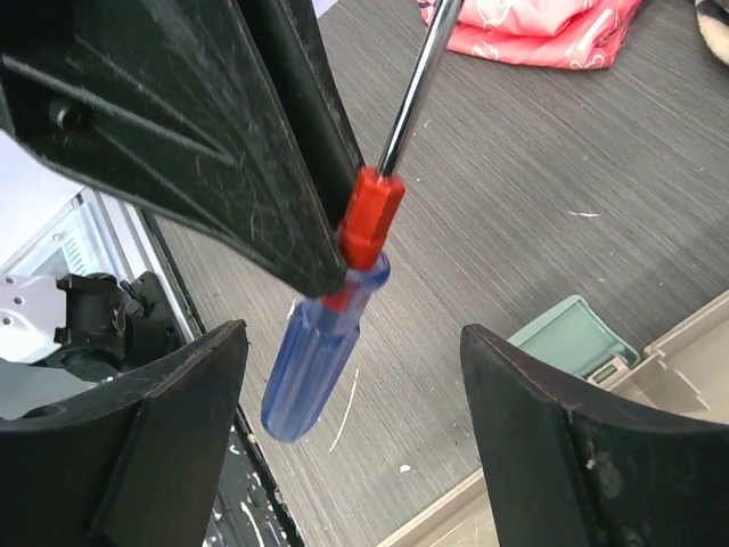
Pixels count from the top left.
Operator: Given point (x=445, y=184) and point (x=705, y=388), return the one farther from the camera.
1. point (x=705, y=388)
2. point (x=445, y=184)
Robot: 2.
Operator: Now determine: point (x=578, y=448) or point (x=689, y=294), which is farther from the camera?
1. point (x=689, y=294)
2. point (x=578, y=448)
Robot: 1.
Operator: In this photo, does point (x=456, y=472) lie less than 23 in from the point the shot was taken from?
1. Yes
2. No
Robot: 1.
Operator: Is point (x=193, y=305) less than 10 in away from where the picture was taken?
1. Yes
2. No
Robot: 2.
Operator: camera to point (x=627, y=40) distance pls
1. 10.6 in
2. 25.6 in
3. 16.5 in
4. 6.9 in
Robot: 3.
